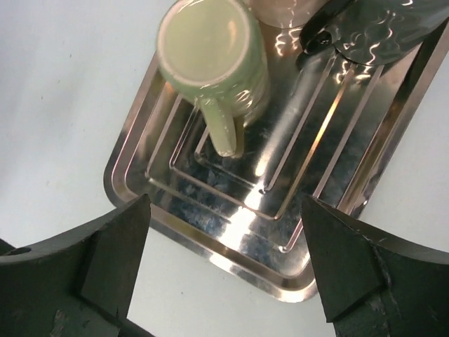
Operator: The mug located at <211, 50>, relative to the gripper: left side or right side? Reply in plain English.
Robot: The lateral correction needed for the mug located at <211, 50> is to the left.
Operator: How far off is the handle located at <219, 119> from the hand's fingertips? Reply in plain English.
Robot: Distance from the fingertips to the handle located at <219, 119>: 0.095 m.
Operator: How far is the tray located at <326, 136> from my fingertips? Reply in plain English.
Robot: Measured from the fingertips, the tray located at <326, 136> is 0.160 m away.
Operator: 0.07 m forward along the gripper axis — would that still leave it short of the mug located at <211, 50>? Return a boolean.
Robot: true
